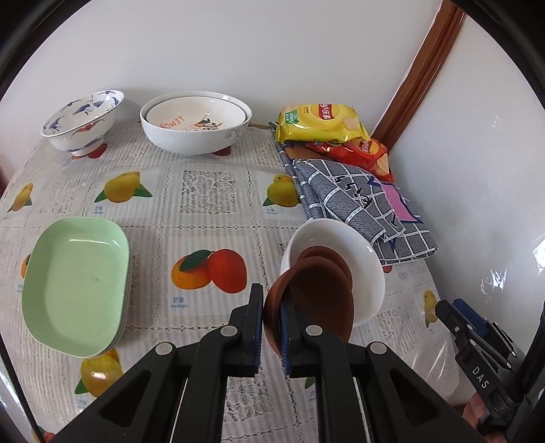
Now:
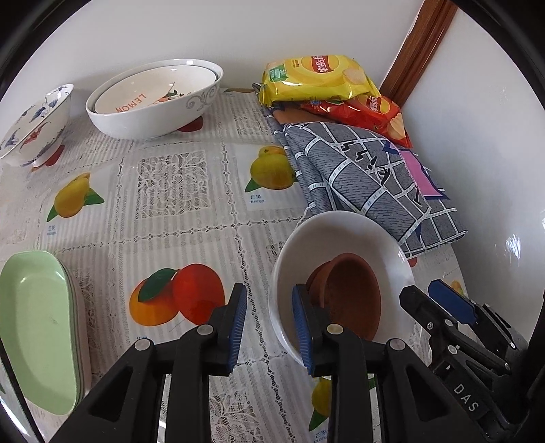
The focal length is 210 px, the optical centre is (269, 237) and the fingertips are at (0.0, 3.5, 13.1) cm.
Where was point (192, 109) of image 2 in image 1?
[229, 139]
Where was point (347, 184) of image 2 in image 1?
[336, 204]
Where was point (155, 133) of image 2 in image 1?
[195, 152]
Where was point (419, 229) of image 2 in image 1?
[393, 244]
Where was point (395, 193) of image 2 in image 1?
[375, 215]
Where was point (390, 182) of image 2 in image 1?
[372, 207]
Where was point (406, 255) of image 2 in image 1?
[381, 262]
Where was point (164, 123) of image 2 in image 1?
[205, 146]
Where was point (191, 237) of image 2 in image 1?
[224, 231]
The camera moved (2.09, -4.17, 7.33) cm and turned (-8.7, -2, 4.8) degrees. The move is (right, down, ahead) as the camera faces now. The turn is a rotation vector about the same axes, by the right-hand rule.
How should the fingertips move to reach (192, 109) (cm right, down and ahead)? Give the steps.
In image 1: (229, 139)
Lens distortion: too large to triangulate
Estimated depth ≈ 19.2 cm
Right of the camera ≈ -8.6 cm
Down from the camera ≈ -14.4 cm
From the fingertips = (right, down, depth) - fingertips = (-8.6, -14.4, 19.2) - (0.0, 3.5, 13.1) = (-8.6, -17.9, 6.1) cm
Would closing now pinch that exact spot? no
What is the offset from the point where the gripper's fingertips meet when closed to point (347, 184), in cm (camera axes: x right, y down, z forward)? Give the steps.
In image 1: (336, 204)
Lens distortion: too large to triangulate
Estimated depth ≈ 17.3 cm
Right of the camera ≈ 7.0 cm
Down from the camera ≈ -4.7 cm
From the fingertips = (right, down, depth) - fingertips = (7.0, -4.7, 17.3) - (0.0, 3.5, 13.1) = (7.0, -8.2, 4.2) cm
Would closing now pinch that exact spot? no
